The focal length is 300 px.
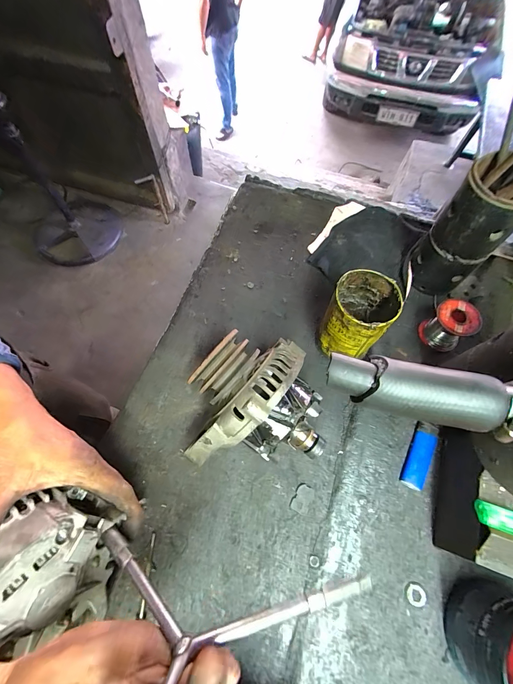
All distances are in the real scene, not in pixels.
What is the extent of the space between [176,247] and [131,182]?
0.370m

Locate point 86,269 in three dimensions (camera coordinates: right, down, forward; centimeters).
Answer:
(-86.0, -36.9, 153.6)

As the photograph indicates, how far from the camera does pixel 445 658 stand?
0.297m

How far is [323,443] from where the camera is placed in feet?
1.121

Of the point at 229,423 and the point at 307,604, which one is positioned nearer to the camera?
the point at 307,604

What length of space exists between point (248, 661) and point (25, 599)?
0.217 metres

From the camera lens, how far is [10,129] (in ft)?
3.782

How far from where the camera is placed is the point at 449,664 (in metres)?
0.295

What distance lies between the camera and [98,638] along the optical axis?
184mm

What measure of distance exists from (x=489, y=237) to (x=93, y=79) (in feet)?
4.767

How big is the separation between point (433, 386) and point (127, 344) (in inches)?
53.63

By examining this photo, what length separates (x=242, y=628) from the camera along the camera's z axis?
0.196 metres

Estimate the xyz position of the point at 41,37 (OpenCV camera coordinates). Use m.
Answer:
(-0.755, -1.068, 1.064)

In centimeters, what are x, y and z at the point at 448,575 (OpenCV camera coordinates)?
(20.4, 24.9, 32.2)

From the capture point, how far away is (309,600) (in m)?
0.209

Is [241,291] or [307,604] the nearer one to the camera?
[307,604]

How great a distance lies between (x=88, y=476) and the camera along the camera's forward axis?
26.8 cm

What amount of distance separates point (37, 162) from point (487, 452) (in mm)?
2137

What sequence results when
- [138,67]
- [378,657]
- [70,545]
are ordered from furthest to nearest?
[138,67]
[378,657]
[70,545]

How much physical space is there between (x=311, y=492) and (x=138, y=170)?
157.9cm

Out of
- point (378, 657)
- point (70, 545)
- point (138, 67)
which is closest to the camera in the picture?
point (70, 545)

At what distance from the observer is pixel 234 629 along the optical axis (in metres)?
0.195

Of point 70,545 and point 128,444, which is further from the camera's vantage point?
point 128,444
